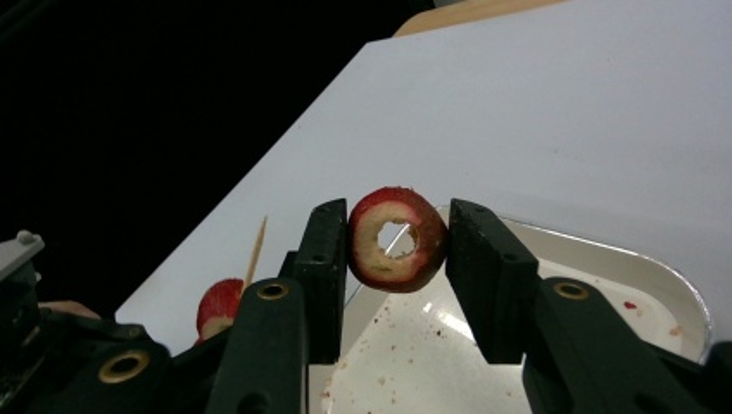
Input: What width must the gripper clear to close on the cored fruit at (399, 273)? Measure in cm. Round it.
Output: Just about 2 cm.
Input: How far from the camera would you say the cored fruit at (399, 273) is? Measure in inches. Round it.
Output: I'd estimate 3 in.
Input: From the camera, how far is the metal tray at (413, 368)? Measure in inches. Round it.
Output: The depth is 8 in.
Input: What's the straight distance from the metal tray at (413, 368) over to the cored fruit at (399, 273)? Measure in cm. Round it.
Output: roughly 13 cm
